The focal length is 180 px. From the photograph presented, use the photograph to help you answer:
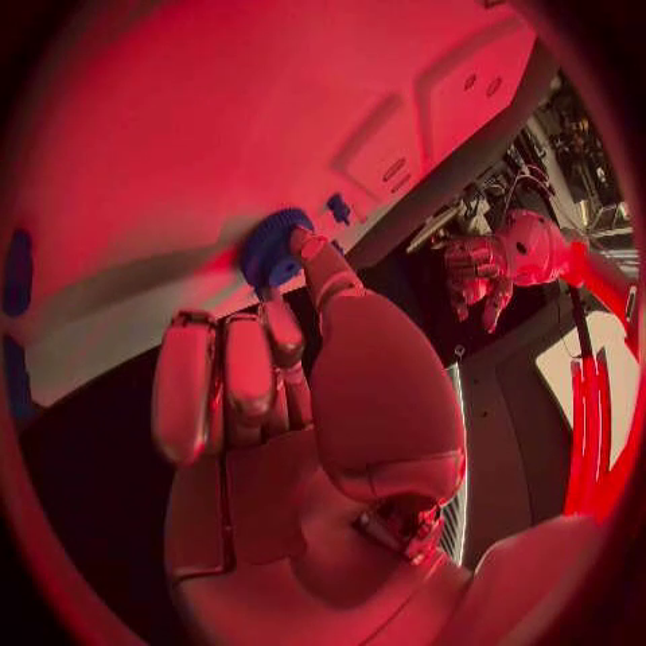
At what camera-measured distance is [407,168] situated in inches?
5.23

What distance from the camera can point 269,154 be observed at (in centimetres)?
6.6

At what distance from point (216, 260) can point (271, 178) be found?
55 mm

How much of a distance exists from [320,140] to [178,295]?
0.115m

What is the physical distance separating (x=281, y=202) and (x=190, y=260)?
0.061 m

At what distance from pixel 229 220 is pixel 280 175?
0.107 ft

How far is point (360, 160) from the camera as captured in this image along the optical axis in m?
0.095

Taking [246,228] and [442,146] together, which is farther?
[442,146]

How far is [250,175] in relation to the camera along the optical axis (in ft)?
0.226

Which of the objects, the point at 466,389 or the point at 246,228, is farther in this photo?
the point at 466,389

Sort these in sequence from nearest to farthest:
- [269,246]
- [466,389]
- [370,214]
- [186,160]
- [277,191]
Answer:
1. [186,160]
2. [277,191]
3. [269,246]
4. [370,214]
5. [466,389]

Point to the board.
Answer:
(162, 121)

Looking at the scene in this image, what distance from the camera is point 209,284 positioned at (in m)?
0.119

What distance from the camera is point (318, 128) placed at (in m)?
0.068

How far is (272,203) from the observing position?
3.80 inches

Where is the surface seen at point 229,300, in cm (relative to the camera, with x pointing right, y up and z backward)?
(-8.4, 1.6, -16.2)

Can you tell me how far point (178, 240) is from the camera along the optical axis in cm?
6.5

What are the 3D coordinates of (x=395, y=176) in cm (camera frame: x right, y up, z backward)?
(6.8, 10.3, -13.3)
